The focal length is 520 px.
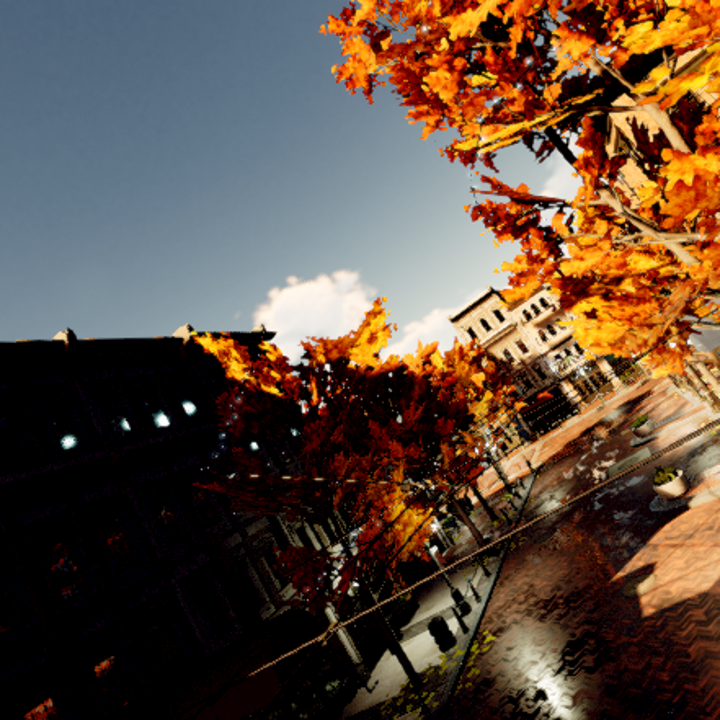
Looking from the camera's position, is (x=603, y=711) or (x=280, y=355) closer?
(x=603, y=711)

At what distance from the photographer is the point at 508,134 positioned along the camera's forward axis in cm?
1167

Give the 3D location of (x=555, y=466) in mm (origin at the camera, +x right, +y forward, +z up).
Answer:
(12371, 33097, -6613)

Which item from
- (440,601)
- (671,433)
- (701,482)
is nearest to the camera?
(701,482)

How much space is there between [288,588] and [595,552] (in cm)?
1029

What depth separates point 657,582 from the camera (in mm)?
12965

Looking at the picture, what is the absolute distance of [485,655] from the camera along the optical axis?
49.7 feet

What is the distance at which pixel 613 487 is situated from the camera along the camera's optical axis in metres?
22.0

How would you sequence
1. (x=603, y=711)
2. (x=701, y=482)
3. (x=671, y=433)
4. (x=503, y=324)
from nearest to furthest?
(x=603, y=711), (x=701, y=482), (x=671, y=433), (x=503, y=324)

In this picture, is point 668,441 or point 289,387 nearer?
point 289,387

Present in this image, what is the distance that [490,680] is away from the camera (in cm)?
1372

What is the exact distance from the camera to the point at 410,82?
12193 mm

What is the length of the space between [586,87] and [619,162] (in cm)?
447

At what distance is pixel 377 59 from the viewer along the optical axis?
12841 mm

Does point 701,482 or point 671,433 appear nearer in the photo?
point 701,482

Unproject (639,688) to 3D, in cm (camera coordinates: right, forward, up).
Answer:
(520, 998, -607)

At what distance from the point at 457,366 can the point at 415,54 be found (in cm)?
2088

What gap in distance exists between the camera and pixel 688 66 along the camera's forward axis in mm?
19952

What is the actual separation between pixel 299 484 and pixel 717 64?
13.0 metres

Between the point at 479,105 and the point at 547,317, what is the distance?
135ft

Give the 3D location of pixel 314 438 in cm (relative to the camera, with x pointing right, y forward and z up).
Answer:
(-129, 1508, -220)

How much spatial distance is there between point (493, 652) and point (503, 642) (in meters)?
0.40

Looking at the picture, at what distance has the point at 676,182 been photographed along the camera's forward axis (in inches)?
121
